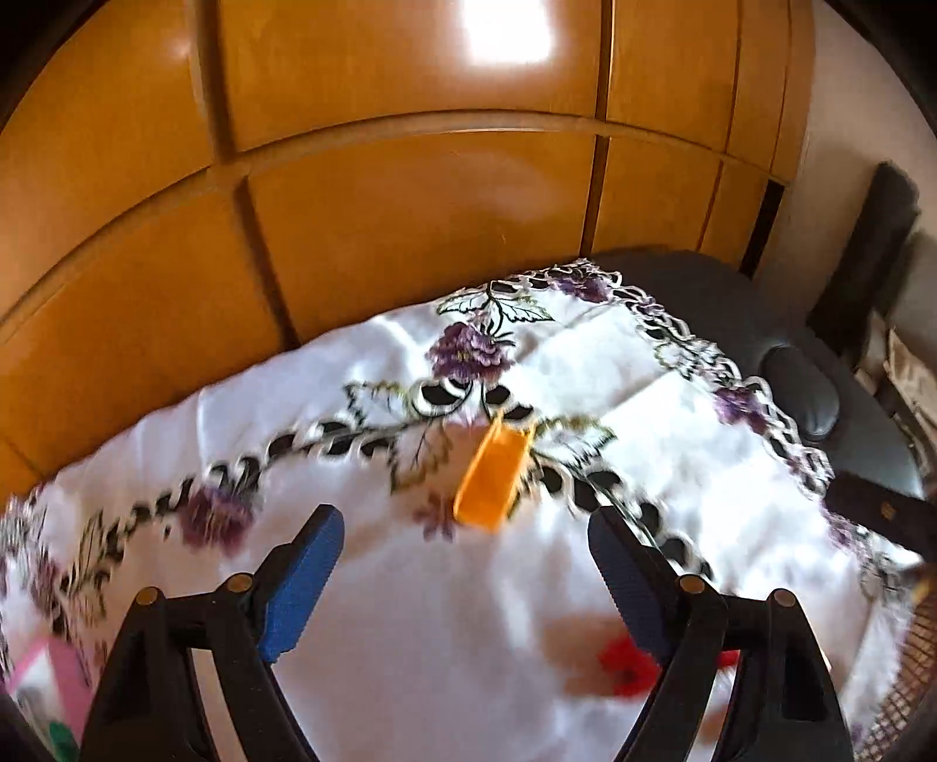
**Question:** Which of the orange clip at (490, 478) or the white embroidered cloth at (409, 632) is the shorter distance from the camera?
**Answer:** Weighing the orange clip at (490, 478) against the white embroidered cloth at (409, 632) for camera distance, the nearer is the white embroidered cloth.

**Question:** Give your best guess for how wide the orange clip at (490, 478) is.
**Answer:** Width-wise, the orange clip at (490, 478) comes in at 2.8 centimetres.

